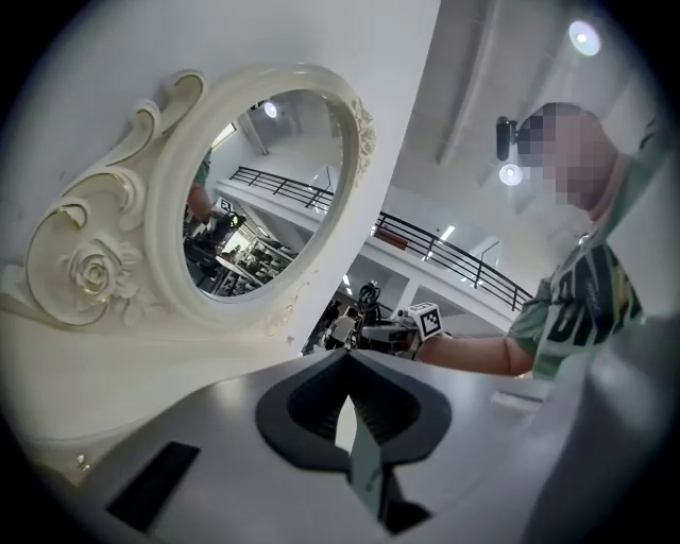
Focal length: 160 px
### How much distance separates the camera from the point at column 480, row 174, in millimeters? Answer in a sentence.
Relative to the camera, the point at column 480, row 174 sits at a depth of 3191 millimeters.

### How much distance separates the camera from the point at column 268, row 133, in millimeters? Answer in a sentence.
Relative to the camera, the point at column 268, row 133 sits at a depth of 4424 millimeters.

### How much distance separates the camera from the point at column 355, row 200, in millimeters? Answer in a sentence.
Relative to the camera, the point at column 355, row 200 sits at a depth of 633 millimeters.

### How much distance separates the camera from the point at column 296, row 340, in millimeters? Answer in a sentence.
Relative to the camera, the point at column 296, row 340 sits at a depth of 753 millimeters.

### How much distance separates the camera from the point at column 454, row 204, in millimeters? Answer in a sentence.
Relative to the camera, the point at column 454, row 204 sits at a depth of 3799 millimeters.

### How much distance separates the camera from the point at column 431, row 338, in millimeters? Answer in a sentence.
Relative to the camera, the point at column 431, row 338 sits at a depth of 334 millimeters.

